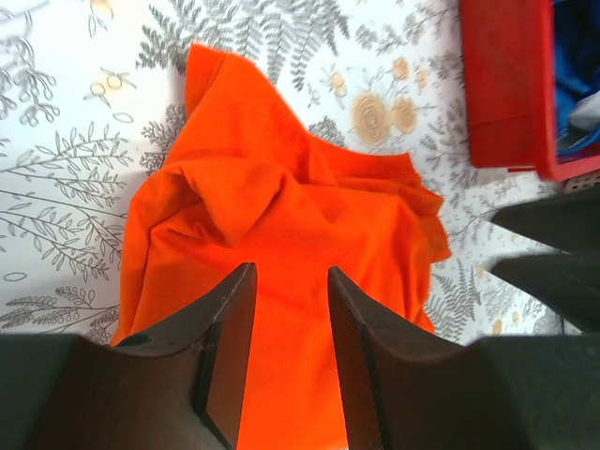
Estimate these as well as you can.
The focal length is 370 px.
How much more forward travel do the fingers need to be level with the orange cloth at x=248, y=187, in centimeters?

4.4 centimeters

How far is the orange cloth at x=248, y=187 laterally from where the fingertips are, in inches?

Left: 0.8 inches

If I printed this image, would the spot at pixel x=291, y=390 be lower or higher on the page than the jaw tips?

Lower

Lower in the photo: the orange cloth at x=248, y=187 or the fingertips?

The fingertips

